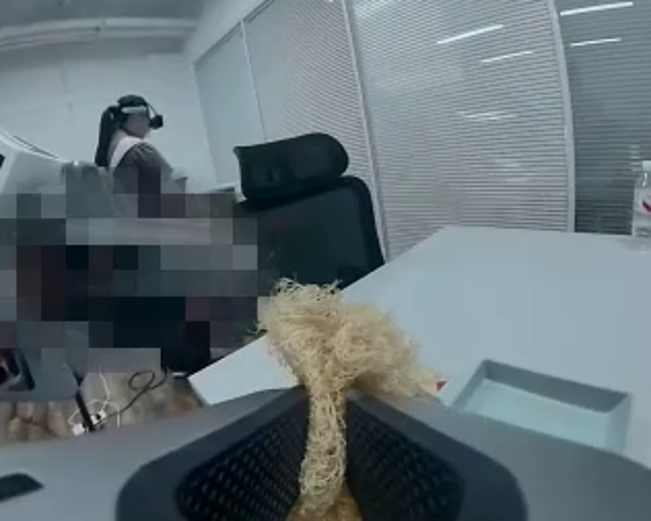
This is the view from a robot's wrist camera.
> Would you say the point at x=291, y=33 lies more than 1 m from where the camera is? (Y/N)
Y
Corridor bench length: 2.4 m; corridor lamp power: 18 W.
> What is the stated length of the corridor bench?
2.4 m
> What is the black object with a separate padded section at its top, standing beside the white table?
It is an office chair with a headrest.
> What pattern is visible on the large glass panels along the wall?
The panels show closely spaced horizontal lines, resembling blinds.
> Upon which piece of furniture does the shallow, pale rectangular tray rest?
On the white table.
